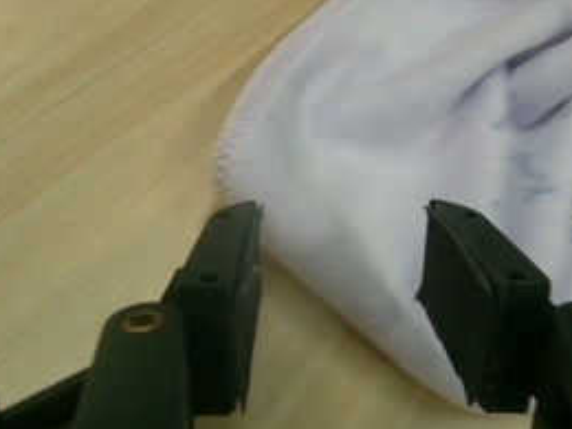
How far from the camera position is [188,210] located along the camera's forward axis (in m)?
0.128

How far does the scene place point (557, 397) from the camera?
0.208ft

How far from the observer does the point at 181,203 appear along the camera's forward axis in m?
0.128

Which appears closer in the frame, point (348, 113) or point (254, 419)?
point (254, 419)

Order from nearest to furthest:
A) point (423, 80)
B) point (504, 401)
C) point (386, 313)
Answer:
point (504, 401) < point (386, 313) < point (423, 80)

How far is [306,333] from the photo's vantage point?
0.115 metres

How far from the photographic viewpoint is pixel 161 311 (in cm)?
7.1

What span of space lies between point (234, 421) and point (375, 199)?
6.6 centimetres

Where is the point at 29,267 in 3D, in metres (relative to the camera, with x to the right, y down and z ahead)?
(-0.060, 0.012, 0.112)

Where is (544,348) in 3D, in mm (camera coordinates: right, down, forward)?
(37, 19, 68)

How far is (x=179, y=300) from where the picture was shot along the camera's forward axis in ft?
0.239

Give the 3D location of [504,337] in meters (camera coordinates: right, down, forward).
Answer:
(0.033, 0.018, 0.070)

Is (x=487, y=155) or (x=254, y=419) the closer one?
(x=254, y=419)

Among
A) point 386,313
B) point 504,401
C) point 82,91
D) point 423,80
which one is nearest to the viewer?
point 504,401

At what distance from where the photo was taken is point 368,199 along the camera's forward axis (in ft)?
0.419

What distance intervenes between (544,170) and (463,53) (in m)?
0.049

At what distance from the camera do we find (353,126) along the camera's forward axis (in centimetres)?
13.9

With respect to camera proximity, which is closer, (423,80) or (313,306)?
(313,306)

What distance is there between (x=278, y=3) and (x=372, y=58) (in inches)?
1.66

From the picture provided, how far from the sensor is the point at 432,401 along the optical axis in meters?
0.110

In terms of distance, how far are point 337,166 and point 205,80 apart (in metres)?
0.052

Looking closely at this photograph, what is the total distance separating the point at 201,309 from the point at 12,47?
112 mm
